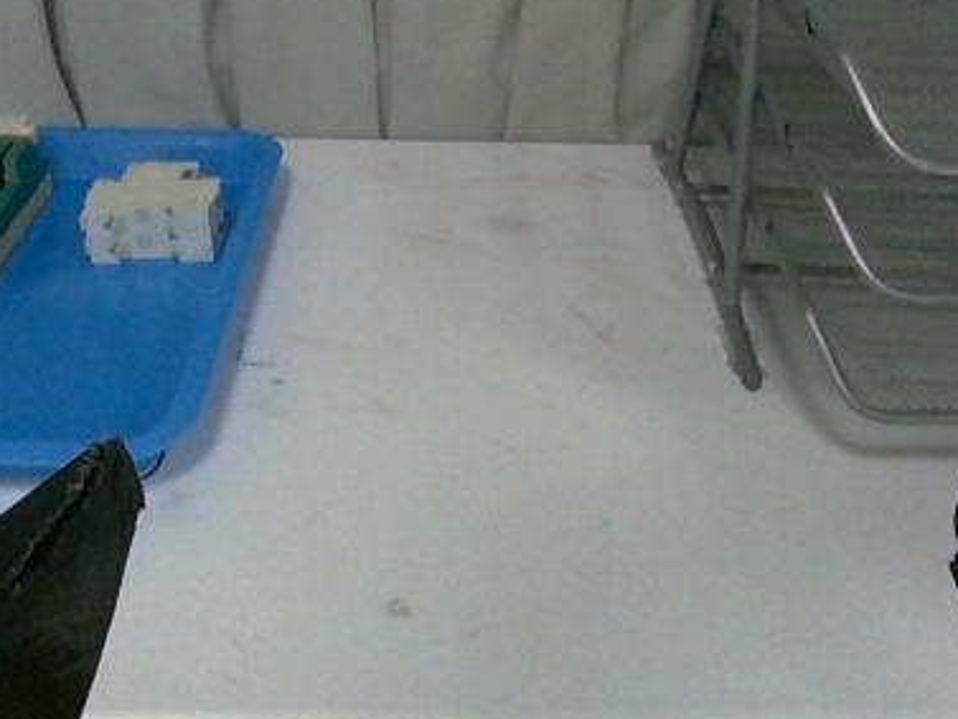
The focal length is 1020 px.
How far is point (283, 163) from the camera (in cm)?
73.8
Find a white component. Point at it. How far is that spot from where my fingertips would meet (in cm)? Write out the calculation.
Where the fingertips would meet: pixel (528, 454), depth ≈ 10.2 cm
White component: pixel (161, 212), depth ≈ 60.1 cm
Forward = object depth - fingertip depth = 60.1 - 10.2 = 49.9 cm
Right of the fingertips ≈ -17.3 cm
Down from the fingertips ≈ -3.8 cm
Total distance = sqrt(forward^2 + right^2 + down^2) = sqrt(49.9^2 + (-17.3)^2 + (-3.8)^2) = 53.0 cm
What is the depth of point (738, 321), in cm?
55.5
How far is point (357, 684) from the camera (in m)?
0.370
